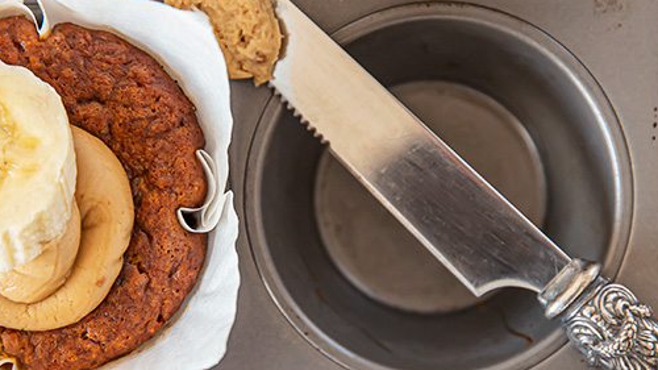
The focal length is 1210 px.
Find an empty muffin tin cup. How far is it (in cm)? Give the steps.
Pixel: (498, 138)
Opposite edges: (308, 339), (571, 54)
Apparent size = √((571 − 308)² + (339 − 54)²) = 388 px
Actual size ≈ 7.7 cm
Depth = focal length × actual size ÷ apparent size = 1210 × 7.7 ÷ 388 = 24.0 cm
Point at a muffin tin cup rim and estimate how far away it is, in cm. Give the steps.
Pixel: (524, 41)
Opposite edges: (303, 336), (569, 49)
Apparent size = √((569 − 303)² + (336 − 49)²) = 391 px
Actual size ≈ 7.3 cm
Depth = focal length × actual size ÷ apparent size = 1210 × 7.3 ÷ 391 = 22.6 cm
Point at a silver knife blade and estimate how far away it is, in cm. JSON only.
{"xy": [409, 165], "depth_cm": 22.3}
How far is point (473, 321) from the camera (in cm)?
24.4
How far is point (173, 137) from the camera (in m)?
0.20
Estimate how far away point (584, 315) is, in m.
0.22
